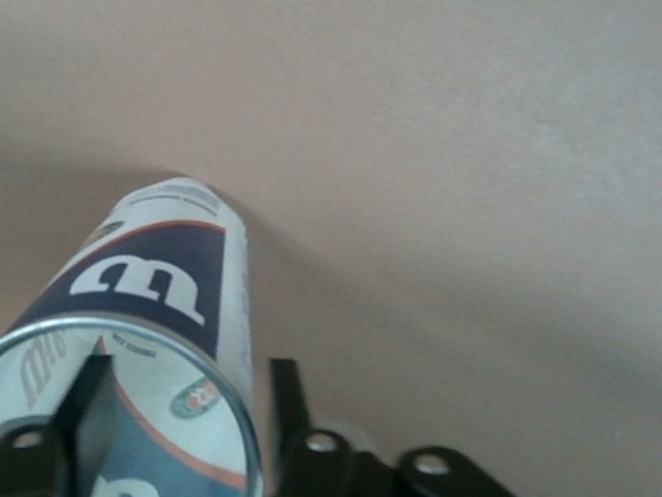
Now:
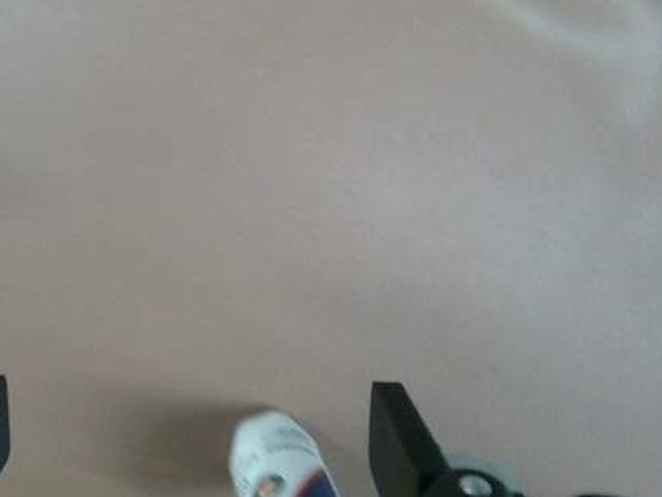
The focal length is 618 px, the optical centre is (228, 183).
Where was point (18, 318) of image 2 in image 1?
out of view
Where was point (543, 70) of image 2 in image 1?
out of view
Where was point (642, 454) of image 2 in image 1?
out of view
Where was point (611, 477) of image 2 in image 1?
out of view
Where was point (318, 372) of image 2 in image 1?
[251, 114]
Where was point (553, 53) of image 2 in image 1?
out of view
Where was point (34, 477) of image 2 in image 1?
out of view
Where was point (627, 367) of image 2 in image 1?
out of view
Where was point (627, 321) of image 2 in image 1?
out of view
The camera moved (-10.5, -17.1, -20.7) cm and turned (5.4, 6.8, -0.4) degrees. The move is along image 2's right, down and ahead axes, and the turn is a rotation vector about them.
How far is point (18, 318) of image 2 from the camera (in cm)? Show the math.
Same point in image 1: out of view, so can't triangulate
Depth ~ 51.1 cm
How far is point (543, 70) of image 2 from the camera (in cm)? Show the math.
Same point in image 1: out of view, so can't triangulate
Depth ~ 53.0 cm
